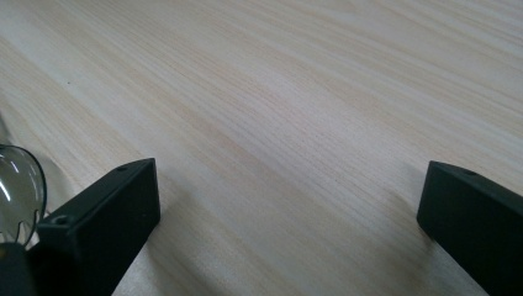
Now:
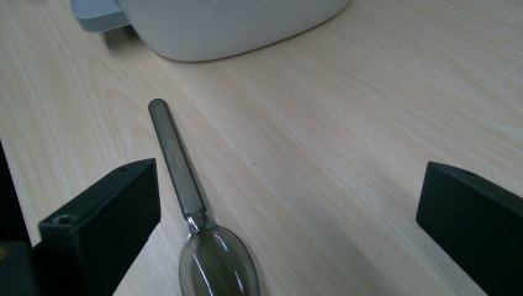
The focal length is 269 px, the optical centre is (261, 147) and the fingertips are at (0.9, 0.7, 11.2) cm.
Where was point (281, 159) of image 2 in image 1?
[102, 73]
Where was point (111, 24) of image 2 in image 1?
out of view
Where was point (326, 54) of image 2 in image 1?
out of view
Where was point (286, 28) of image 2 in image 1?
out of view
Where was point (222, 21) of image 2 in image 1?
out of view
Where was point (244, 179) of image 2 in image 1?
[55, 99]
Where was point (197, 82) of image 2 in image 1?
[6, 9]
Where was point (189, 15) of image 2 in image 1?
out of view
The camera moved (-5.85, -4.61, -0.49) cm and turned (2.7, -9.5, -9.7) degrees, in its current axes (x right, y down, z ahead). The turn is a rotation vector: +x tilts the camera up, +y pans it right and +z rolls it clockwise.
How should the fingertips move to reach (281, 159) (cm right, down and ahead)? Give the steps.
Match in image 1: (102, 73)
Lens distortion: small
Without the rotation = (102, 73) rotated by (-2.7, 9.5, 9.7) degrees = (171, 71)
Disparity in x = 171 - 281 = -110 px
Pixels from centre = 171 - 261 = -90 px
Depth = (focal length * move right - pixels from centre * move ahead) / disparity = (269 * (-5.85) - (-90) * (-0.49)) / (-110) = (-1573.65 - 44.1) / (-110) = -1617.75 / (-110) = 14.7 cm
Right of the camera = (x - centre x) * depth / focal length = (281 - 261) * 14.7 / 269 = 1.1 cm
Down from the camera = (y - centre y) * depth / focal length = (159 - 147) * 14.7 / 269 = 0.7 cm
Offset = (right, down, depth) - fingertips = (1.1, 0.7, 14.7) - (0.9, 0.7, 11.2) = (0.2, 0.0, 3.5) cm
Between the fingers? no
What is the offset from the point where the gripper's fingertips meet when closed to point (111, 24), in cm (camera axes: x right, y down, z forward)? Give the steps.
Match in image 1: out of view, so can't triangulate
Depth by eye ~ 17.6 cm
Right of the camera ~ -9.9 cm
Down from the camera ~ -8.2 cm
Offset = (right, down, depth) - fingertips = (-9.9, -8.2, 17.6) - (0.9, 0.7, 11.2) = (-10.8, -8.9, 6.4) cm
Between the fingers? no
